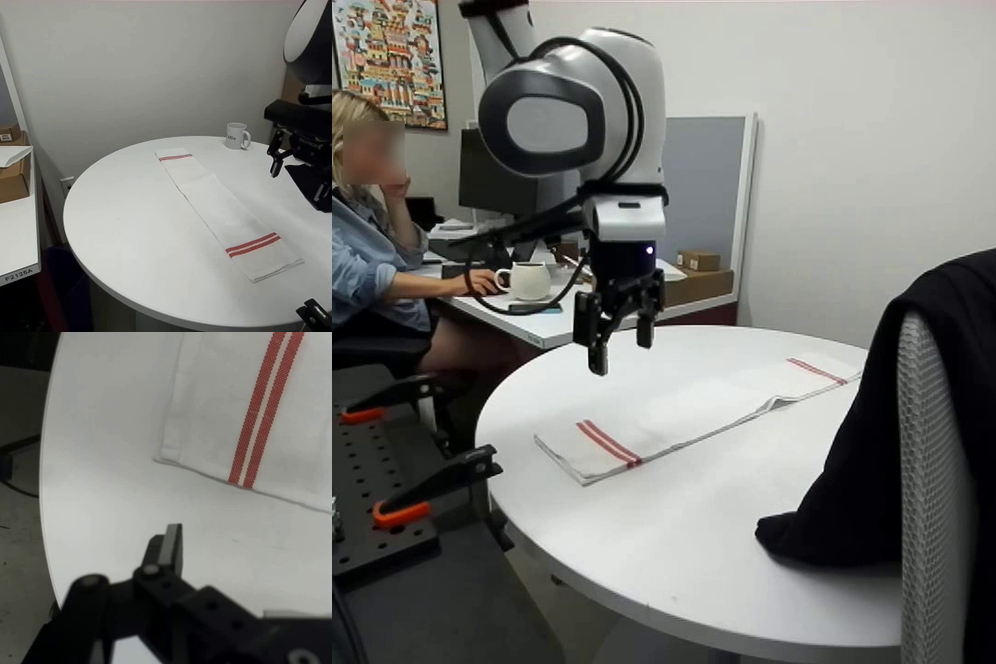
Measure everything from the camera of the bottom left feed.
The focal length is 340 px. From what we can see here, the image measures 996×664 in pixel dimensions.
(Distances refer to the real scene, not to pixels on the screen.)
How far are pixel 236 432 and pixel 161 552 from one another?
214 millimetres

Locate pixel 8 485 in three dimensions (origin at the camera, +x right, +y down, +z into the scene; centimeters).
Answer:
(-51.6, -4.2, 120.7)

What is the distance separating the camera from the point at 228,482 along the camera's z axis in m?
0.34

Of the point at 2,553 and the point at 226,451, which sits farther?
the point at 2,553

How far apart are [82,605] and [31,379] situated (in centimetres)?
110.5

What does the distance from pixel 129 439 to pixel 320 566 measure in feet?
0.76

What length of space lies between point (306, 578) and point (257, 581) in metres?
0.05

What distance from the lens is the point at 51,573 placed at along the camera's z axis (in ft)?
1.24

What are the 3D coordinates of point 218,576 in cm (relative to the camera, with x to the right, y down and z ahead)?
(5.6, 8.4, 35.8)

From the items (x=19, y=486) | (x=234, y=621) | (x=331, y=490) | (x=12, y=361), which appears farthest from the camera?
(x=19, y=486)

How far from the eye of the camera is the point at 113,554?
37.2cm

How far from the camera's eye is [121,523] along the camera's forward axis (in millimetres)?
361

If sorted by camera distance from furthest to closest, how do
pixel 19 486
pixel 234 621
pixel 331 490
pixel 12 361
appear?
pixel 19 486 > pixel 12 361 > pixel 331 490 > pixel 234 621

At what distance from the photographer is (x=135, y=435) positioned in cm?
33.2

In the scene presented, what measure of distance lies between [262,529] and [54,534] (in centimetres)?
21.1

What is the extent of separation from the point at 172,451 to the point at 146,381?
69 millimetres

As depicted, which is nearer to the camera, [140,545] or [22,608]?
[140,545]

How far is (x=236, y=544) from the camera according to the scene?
1.140 feet

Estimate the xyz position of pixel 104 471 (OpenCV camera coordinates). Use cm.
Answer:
(-5.9, -2.7, 34.4)

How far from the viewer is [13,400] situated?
1.09 m

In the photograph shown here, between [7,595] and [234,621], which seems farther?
[7,595]

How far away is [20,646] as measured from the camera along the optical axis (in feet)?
4.61

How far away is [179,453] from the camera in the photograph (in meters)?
0.33
